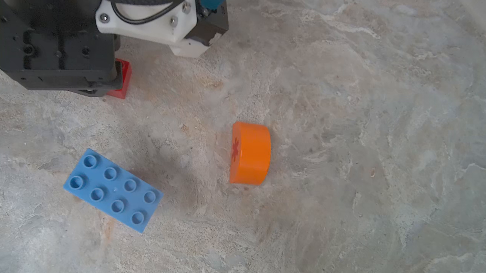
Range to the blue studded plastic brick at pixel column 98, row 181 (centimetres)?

18.7

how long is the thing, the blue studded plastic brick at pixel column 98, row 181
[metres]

0.064

